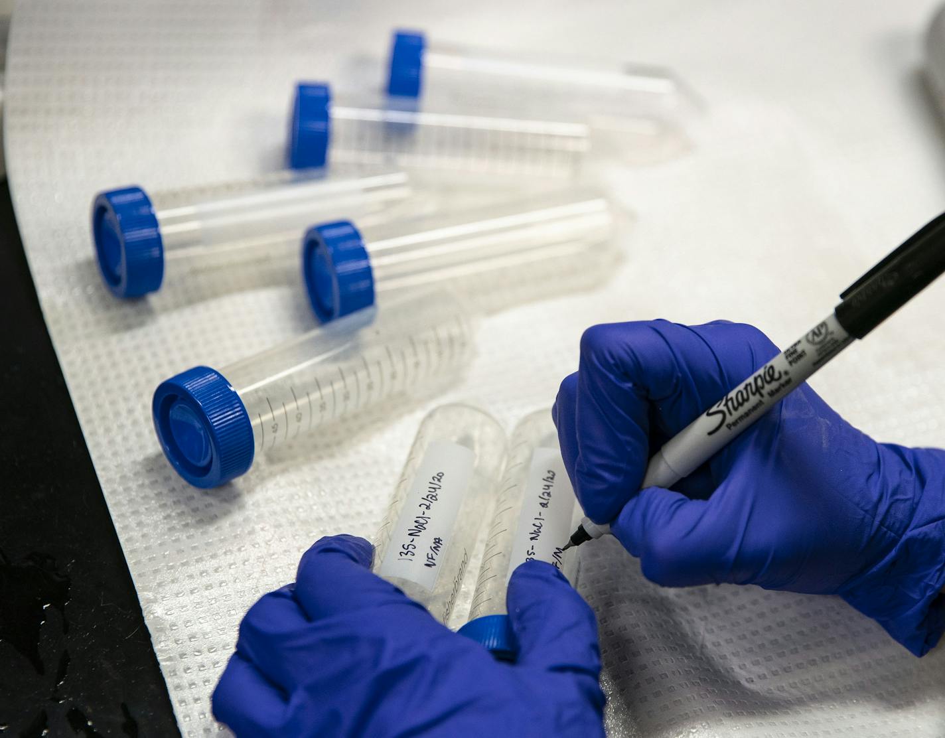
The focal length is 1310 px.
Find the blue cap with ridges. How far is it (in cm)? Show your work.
Position in the image: (203, 427)
Edges: (180, 373), (227, 481)
Span in pixels = sqrt((227 - 180)^2 + (481 - 373)^2) = 118 px
Real span: about 3.5 cm
Distance = focal length * real span / span in pixels = 1310 * 3.5 / 118 = 38.9 cm
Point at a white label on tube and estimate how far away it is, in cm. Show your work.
Position in the image: (429, 514)
Edges: (407, 579), (456, 444)
Span in pixels = sqrt((456 - 407)^2 + (579 - 444)^2) = 144 px
Real span: about 4.1 cm
Distance = focal length * real span / span in pixels = 1310 * 4.1 / 144 = 37.3 cm
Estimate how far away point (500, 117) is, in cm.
51.9
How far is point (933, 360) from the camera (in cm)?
46.0
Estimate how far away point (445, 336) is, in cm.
44.5
